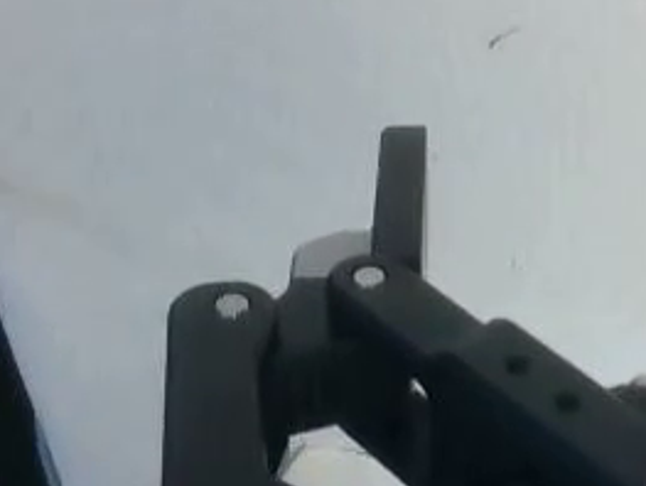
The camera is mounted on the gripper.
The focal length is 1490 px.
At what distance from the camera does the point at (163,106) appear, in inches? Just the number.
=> 24.2
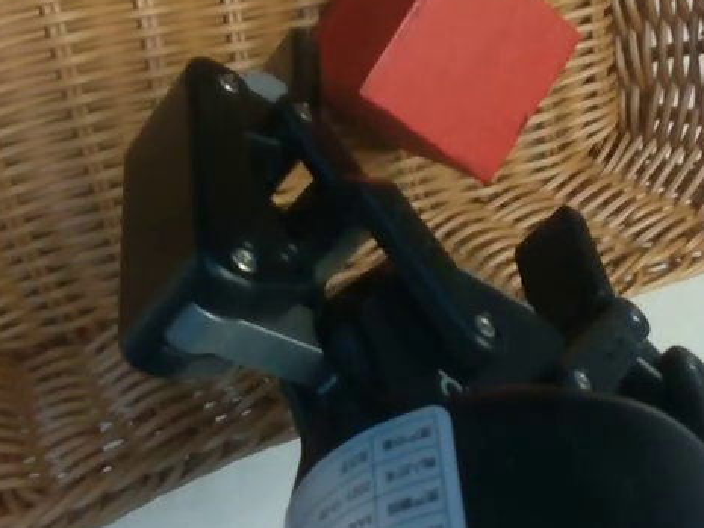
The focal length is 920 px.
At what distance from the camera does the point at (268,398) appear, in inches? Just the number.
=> 9.9
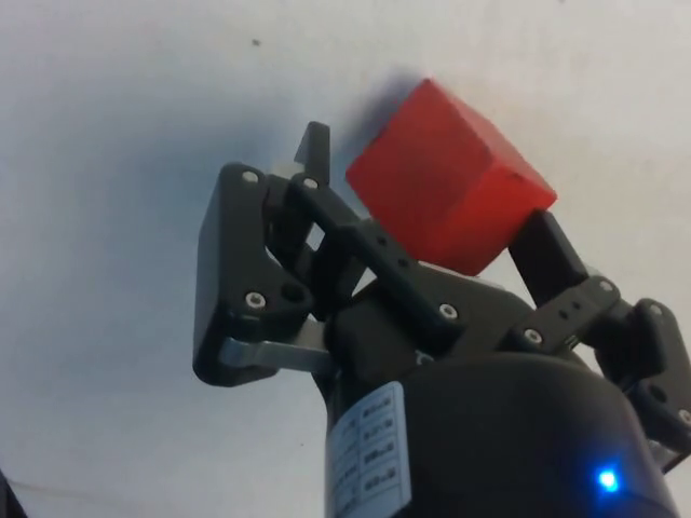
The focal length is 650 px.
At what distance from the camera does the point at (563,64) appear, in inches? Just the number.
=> 10.3
